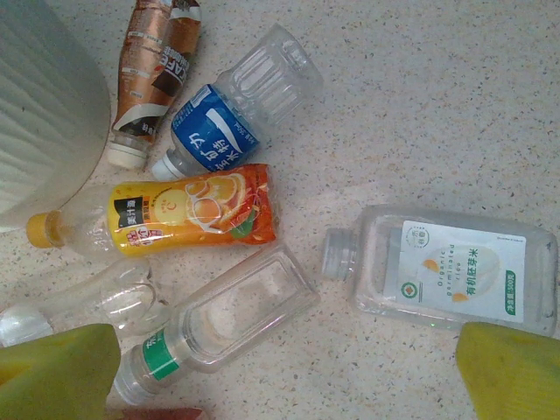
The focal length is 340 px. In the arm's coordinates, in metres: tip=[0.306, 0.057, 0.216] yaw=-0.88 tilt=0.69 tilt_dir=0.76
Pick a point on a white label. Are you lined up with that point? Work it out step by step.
White label: at (467, 271)
Spot straight below the gripper: (297, 311)
Gap right in the picture ≈ 0.120 m
Gap up in the picture ≈ 0.026 m
Picture right, in the arm's axes = (cos(yaw), sin(yaw)) = (cos(-0.88), sin(-0.88)) = (0.637, -0.771)
Picture up, in the arm's axes = (-sin(yaw), cos(yaw)) = (0.771, 0.637)
Move = gap right * picture right + gap up * picture up = 0.120 * (0.637, -0.771) + 0.026 * (0.771, 0.637) = (0.096, -0.076) m
New position = tip + move = (0.306, 0.057) + (0.096, -0.076) = (0.402, -0.019) m
Length of the move = sqrt(0.096^2 + (-0.076)^2) = 0.122 m
Lined up (within 0.02 m)? 0.122 >= 0.02, so no
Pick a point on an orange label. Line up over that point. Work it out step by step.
Orange label: at (216, 207)
Spot straight below the gripper: (297, 311)
Gap right in the picture ≈ -0.058 m
Gap up in the picture ≈ 0.074 m
Picture right, in the arm's axes = (cos(yaw), sin(yaw)) = (cos(-0.88), sin(-0.88)) = (0.637, -0.771)
Picture up, in the arm's axes = (-sin(yaw), cos(yaw)) = (0.771, 0.637)
Move = gap right * picture right + gap up * picture up = -0.058 * (0.637, -0.771) + 0.074 * (0.771, 0.637) = (0.020, 0.092) m
New position = tip + move = (0.306, 0.057) + (0.020, 0.092) = (0.326, 0.149) m
Length of the move = sqrt(0.020^2 + 0.092^2) = 0.094 m
Lined up before the move (within 0.02 m)? 0.094 >= 0.02, so no
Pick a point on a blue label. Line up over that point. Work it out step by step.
Blue label: at (208, 130)
Spot straight below the gripper: (297, 311)
Gap right in the picture ≈ -0.067 m
Gap up in the picture ≈ 0.136 m
Picture right, in the arm's axes = (cos(yaw), sin(yaw)) = (cos(-0.88), sin(-0.88)) = (0.637, -0.771)
Picture up, in the arm's axes = (-sin(yaw), cos(yaw)) = (0.771, 0.637)
Move = gap right * picture right + gap up * picture up = -0.067 * (0.637, -0.771) + 0.136 * (0.771, 0.637) = (0.062, 0.138) m
New position = tip + move = (0.306, 0.057) + (0.062, 0.138) = (0.368, 0.195) m
Length of the move = sqrt(0.062^2 + 0.138^2) = 0.151 m
Lined up before the move (within 0.02 m)? 0.151 >= 0.02, so no
